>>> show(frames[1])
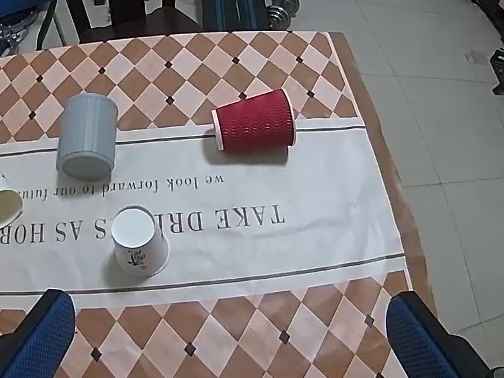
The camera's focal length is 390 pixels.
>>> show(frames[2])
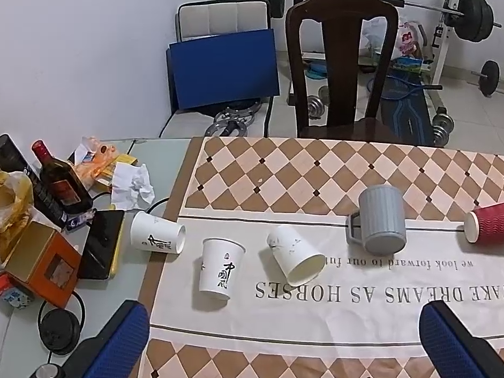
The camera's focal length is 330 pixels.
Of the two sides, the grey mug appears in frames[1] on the left.
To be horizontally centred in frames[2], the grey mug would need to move left.
